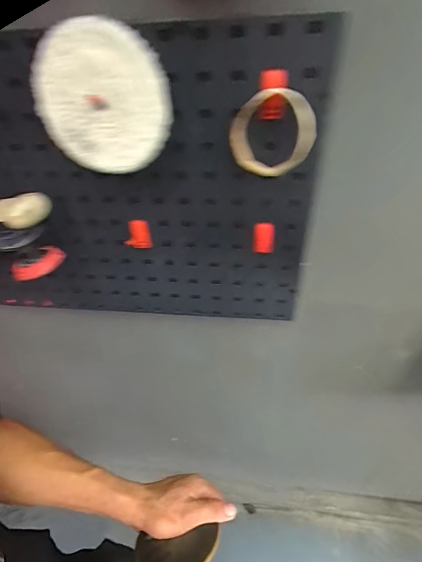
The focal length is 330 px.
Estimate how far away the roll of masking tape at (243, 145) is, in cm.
39.6
